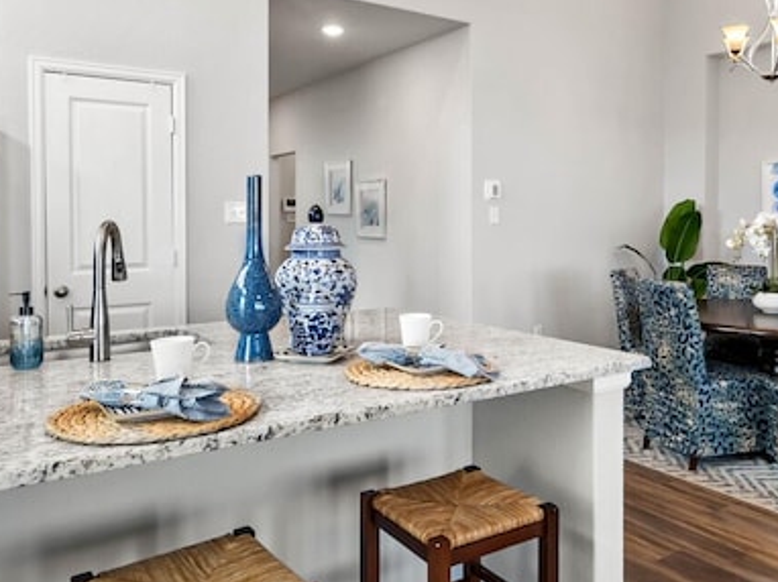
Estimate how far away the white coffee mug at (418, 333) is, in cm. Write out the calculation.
Endpoints: (399, 328), (444, 328)
True size ≈ 11.1 cm
Apparent size = 444 − 399 = 45 px
Focal length ≈ 730 px
Distance = focal length × true size ÷ apparent size = 730 × 11.1 ÷ 45 = 180.1 cm
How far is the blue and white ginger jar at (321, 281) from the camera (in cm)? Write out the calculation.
Endpoints: (312, 205), (341, 355)
True size ≈ 37.4 cm
Apparent size = √((341 − 312)² + (355 − 205)²) = 153 px
Distance = focal length × true size ÷ apparent size = 730 × 37.4 ÷ 153 = 178.4 cm
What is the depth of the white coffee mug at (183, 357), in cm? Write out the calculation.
Endpoints: (149, 350), (210, 350)
True size ≈ 12.2 cm
Apparent size = 210 − 149 = 61 px
Distance = focal length × true size ÷ apparent size = 730 × 12.2 ÷ 61 = 146.0 cm
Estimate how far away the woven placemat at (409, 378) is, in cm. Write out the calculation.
Endpoints: (345, 364), (485, 384)
True size ≈ 30.4 cm
Apparent size = √((485 − 345)² + (384 − 364)²) = 141 px
Distance = focal length × true size ÷ apparent size = 730 × 30.4 ÷ 141 = 157.4 cm
